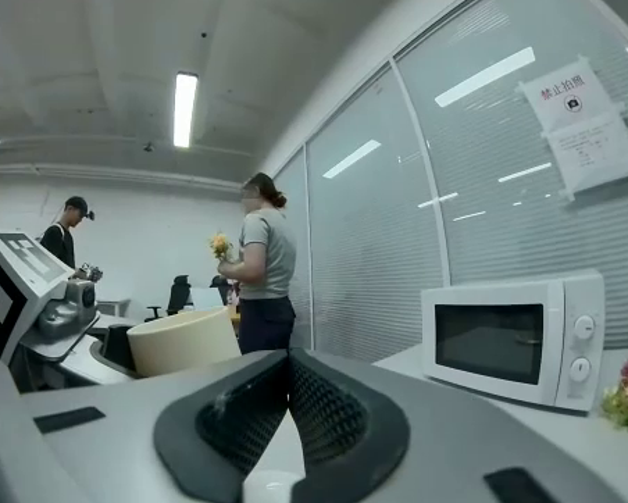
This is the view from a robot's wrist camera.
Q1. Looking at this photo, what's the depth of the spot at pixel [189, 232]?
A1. 297.9 cm

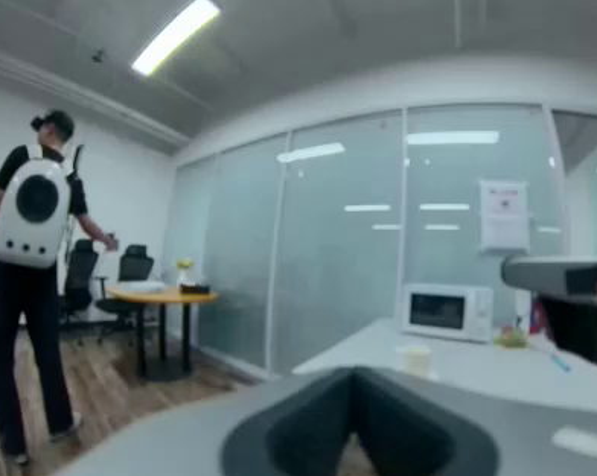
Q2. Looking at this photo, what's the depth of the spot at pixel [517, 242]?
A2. 98.6 cm

